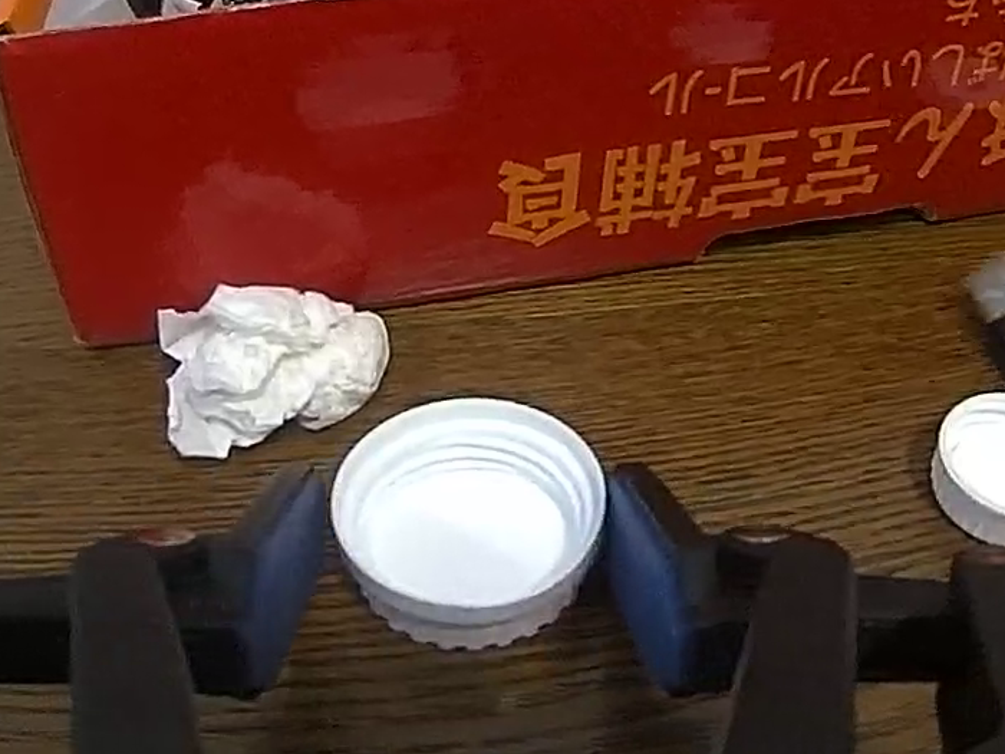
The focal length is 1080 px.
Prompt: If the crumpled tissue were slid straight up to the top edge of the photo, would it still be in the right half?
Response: no

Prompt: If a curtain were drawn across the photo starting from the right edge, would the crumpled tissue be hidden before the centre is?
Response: no

